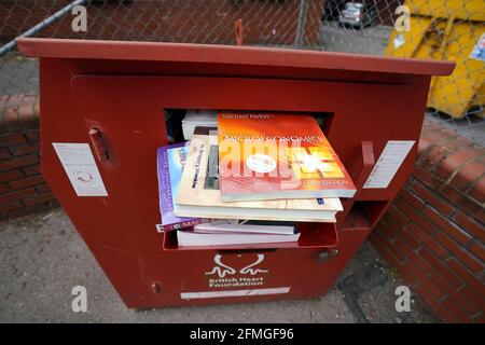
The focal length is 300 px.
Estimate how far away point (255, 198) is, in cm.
50.9
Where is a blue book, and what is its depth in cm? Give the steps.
Pixel: (171, 185)
Edges: (170, 145), (176, 229)
Size in pixels = sqrt((176 - 170)^2 + (229 - 145)^2) = 84 px
Real size ≈ 16.2 cm
Depth = focal length * real size / size in pixels = 300 * 16.2 / 84 = 57.9 cm
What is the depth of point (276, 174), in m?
0.530
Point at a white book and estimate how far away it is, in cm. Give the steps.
Pixel: (230, 238)
Edges: (177, 239), (299, 237)
Size in pixels = sqrt((299 - 177)^2 + (239 - 237)^2) = 122 px
Real size ≈ 25.7 cm
Depth = focal length * real size / size in pixels = 300 * 25.7 / 122 = 63.2 cm
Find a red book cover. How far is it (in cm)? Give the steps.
Pixel: (277, 159)
Edges: (219, 145), (349, 177)
Size in pixels = sqrt((349 - 219)^2 + (177 - 145)^2) = 134 px
Real size ≈ 24.3 cm
Depth = focal length * real size / size in pixels = 300 * 24.3 / 134 = 54.4 cm
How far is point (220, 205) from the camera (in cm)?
50.7
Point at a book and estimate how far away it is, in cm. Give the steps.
Pixel: (209, 192)
Edges: (183, 175), (334, 220)
Size in pixels = sqrt((334 - 183)^2 + (220 - 175)^2) = 158 px
Real size ≈ 27.4 cm
Depth = focal length * real size / size in pixels = 300 * 27.4 / 158 = 52.0 cm
